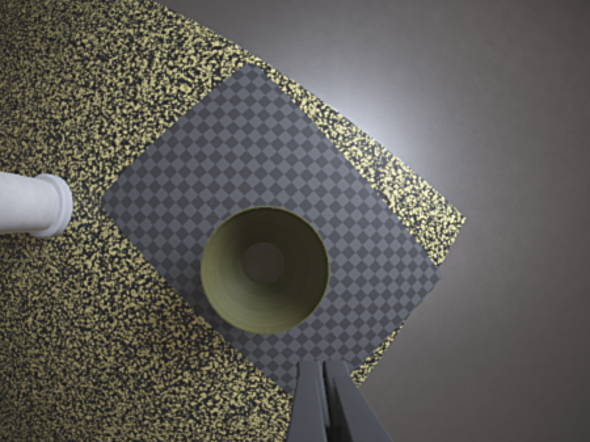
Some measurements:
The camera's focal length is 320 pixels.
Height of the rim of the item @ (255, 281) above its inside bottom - 72 millimeters
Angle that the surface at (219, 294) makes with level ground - 64 deg
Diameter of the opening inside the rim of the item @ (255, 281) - 135 millimeters
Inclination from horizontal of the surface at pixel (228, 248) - 58 deg
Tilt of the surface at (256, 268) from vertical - 90 deg
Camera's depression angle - 82 deg
